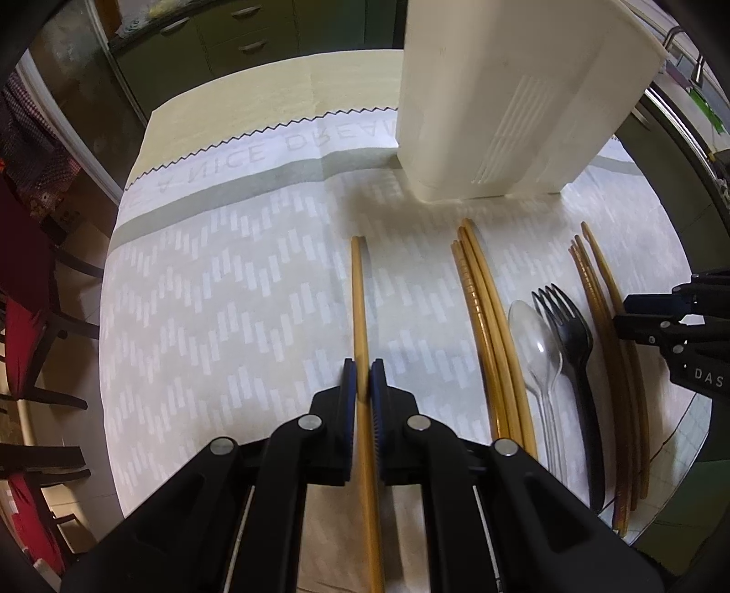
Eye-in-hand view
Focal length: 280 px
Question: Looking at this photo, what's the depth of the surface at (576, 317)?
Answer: Estimated at 129 millimeters.

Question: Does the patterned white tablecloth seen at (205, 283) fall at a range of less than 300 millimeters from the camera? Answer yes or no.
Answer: Yes.

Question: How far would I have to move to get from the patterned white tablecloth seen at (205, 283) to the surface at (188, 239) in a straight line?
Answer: The distance is about 37 millimeters.

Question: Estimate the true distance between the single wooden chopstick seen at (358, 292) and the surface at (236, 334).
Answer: They're about 66 millimeters apart.

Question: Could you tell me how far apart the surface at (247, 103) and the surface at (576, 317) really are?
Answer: Somewhere around 311 millimeters.

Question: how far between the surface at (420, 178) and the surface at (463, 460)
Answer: About 136 millimeters.

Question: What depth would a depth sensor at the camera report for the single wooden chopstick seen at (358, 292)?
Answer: 138 millimeters from the camera.

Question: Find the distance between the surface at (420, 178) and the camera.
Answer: It's about 142 millimeters away.

